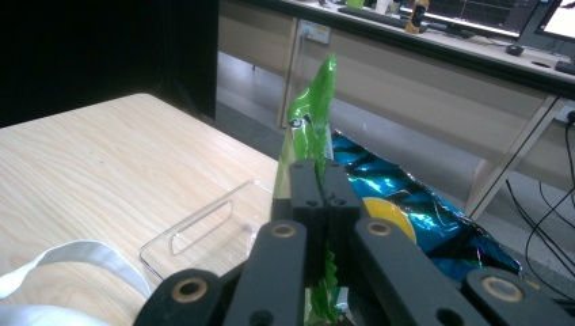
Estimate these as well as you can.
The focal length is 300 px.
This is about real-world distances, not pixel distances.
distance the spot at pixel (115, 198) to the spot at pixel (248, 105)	174.7 cm
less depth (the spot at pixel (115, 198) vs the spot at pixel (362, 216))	The spot at pixel (362, 216)
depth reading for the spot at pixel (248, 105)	208.8 cm
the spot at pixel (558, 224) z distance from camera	156.2 cm
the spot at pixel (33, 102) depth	107.8 cm
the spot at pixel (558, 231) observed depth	152.3 cm
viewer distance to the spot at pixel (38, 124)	50.9 cm
